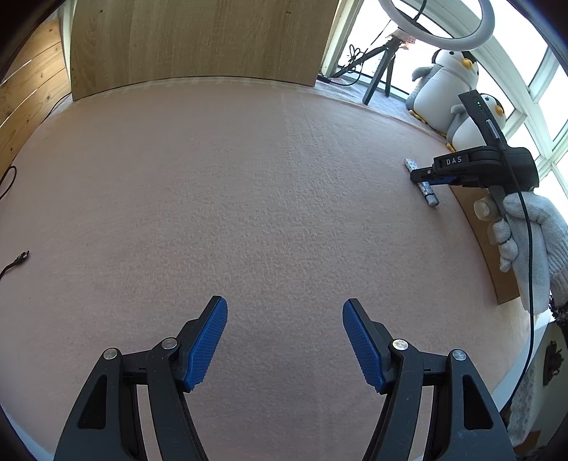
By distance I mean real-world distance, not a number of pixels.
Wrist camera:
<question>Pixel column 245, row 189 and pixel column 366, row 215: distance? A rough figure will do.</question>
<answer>Straight line: 121 mm.</answer>
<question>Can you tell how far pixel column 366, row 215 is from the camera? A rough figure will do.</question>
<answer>Maybe 210 mm.</answer>
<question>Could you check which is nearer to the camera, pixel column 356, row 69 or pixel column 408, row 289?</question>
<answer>Pixel column 408, row 289 sits closer.</answer>
